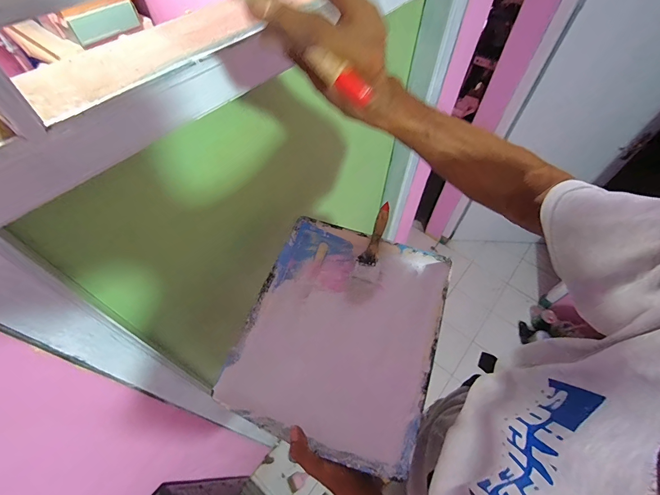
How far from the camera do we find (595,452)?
206 mm

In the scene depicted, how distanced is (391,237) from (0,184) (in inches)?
46.33

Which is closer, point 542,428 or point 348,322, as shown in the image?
point 542,428

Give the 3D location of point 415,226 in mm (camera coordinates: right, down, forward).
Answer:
(758, -186, 2876)

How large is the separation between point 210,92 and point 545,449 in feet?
1.429

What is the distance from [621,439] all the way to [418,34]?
2.678 ft

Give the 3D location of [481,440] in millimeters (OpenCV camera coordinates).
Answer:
(164, 209, 351)

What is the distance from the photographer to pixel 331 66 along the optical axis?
0.730ft

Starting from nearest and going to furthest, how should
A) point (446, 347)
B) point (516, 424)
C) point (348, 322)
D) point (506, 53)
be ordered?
point (516, 424), point (348, 322), point (506, 53), point (446, 347)

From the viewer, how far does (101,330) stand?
1.268 feet

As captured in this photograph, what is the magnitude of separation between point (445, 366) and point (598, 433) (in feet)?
7.234

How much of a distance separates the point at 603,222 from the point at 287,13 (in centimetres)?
30.1

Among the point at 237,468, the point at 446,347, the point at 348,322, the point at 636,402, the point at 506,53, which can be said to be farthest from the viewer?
the point at 446,347

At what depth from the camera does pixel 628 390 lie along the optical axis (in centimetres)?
21.5

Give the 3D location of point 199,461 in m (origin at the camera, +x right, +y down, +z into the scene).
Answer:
(-0.431, 0.708, 1.071)

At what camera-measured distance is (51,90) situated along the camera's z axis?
0.886 feet

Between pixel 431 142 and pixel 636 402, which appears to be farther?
pixel 431 142

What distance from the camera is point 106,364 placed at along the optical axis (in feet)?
1.375

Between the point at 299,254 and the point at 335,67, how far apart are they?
1.359ft

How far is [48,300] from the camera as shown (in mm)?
313

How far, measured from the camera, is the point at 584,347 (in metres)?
0.295

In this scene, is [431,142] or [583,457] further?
[431,142]

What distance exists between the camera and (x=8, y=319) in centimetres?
29.2
